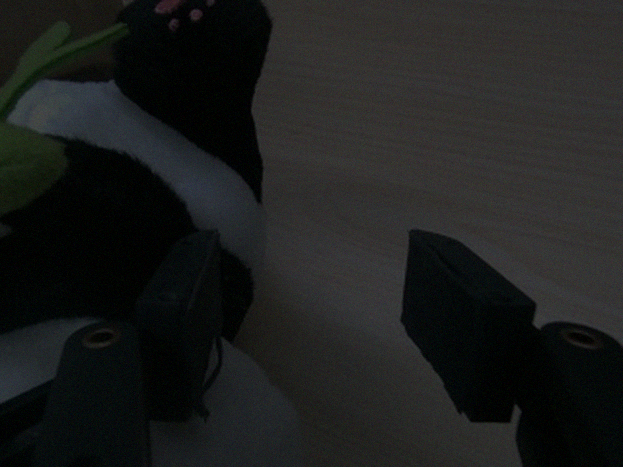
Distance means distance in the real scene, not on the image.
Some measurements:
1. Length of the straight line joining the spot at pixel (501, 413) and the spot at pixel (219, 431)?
That's roughly 49 mm.
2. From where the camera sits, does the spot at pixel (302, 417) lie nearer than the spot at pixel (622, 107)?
yes
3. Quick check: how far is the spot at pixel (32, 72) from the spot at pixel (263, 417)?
That's roughly 89 mm.
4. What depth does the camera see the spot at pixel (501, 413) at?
76 mm, roughly.
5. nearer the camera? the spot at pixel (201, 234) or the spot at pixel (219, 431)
That's the spot at pixel (219, 431).
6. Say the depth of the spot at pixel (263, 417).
95 mm, roughly.
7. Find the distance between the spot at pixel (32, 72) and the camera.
I'd estimate 82 mm.
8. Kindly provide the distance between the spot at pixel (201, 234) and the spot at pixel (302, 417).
They're about 102 mm apart.
